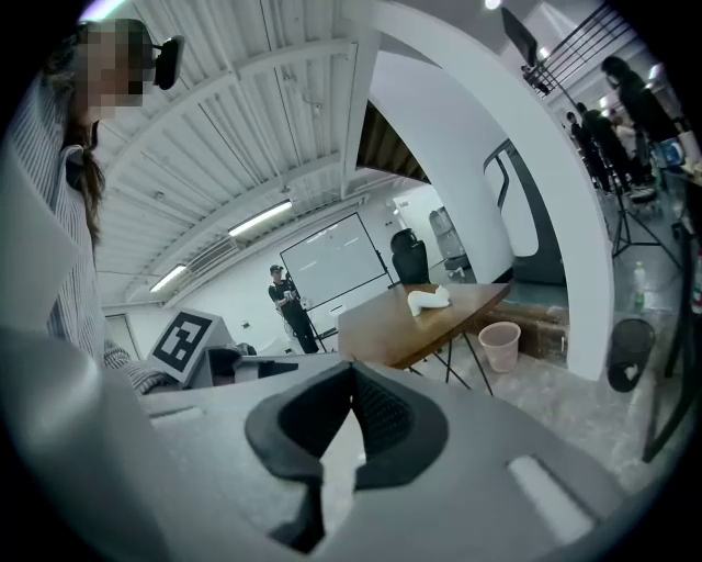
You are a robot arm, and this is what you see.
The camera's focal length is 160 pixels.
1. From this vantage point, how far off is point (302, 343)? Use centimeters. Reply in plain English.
The distance from the camera to point (302, 343) is 266 cm.
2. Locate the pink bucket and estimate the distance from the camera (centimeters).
(499, 347), 73 cm
